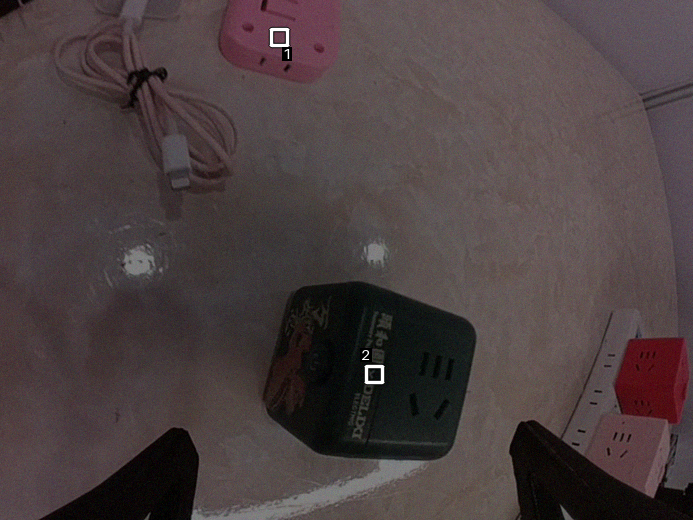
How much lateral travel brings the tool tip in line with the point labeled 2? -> 0.7 centimeters right
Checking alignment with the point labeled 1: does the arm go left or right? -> Left
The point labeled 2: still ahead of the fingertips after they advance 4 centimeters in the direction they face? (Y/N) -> N
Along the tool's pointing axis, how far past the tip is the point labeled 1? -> 12.1 centimeters
